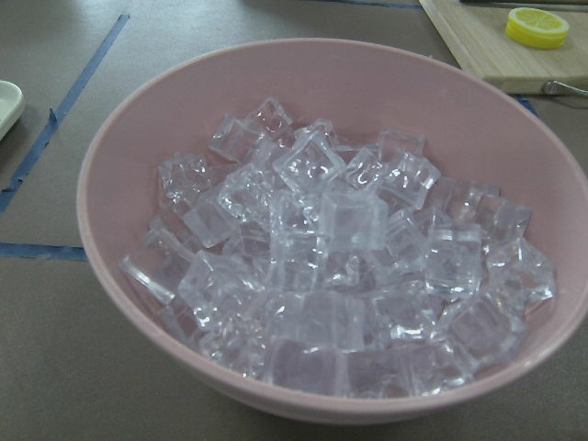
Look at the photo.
Q: Which is closer to where the photo was taken from, pixel (x=312, y=122) or pixel (x=464, y=66)? Answer in JSON.
A: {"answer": "pixel (x=312, y=122)"}
Q: Which is closer to where the photo was taken from, pixel (x=1, y=186) or pixel (x=29, y=17)? Answer in JSON.
A: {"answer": "pixel (x=1, y=186)"}
Q: Which is closer to where the photo was taken from, pixel (x=371, y=111) or pixel (x=481, y=384)? Answer in JSON.
A: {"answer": "pixel (x=481, y=384)"}
Q: Depth to pixel (x=407, y=148), please. [metres] Answer in JSON.
A: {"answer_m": 0.244}
Q: Pixel (x=481, y=384) is how far from pixel (x=29, y=17)? [metres] Answer in JSON.
A: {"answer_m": 0.545}
Q: dist pixel (x=1, y=186) to pixel (x=371, y=111)? [metres] Answer in JSON.
A: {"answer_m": 0.250}
Q: Estimate how far pixel (x=464, y=66) lies from pixel (x=407, y=148) in the physical scene. [metres] Answer in JSON.
A: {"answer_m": 0.225}
